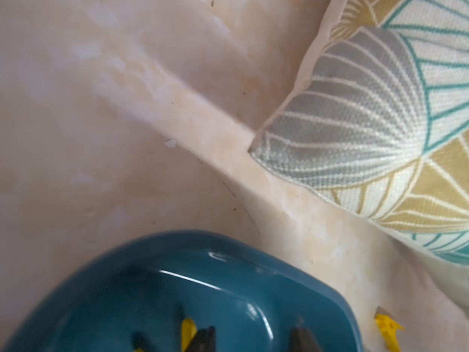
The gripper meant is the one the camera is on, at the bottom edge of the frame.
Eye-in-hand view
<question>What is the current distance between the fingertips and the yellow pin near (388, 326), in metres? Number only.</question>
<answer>0.255</answer>
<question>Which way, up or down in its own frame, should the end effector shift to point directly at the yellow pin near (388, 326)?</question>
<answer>down</answer>
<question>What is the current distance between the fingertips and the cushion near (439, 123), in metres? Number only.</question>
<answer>0.112</answer>
